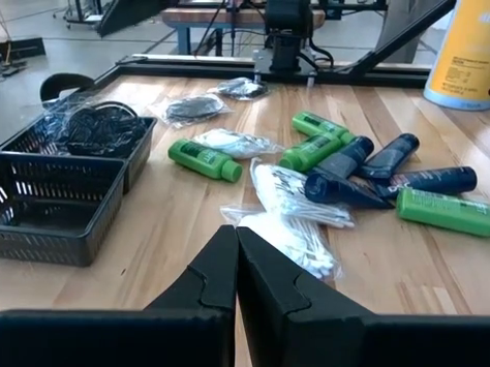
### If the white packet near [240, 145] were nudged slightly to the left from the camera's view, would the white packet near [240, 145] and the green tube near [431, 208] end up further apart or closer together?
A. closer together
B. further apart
B. further apart

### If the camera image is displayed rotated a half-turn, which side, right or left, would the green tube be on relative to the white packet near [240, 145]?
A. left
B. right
A. left

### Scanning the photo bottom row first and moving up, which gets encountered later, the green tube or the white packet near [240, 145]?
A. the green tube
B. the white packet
B. the white packet

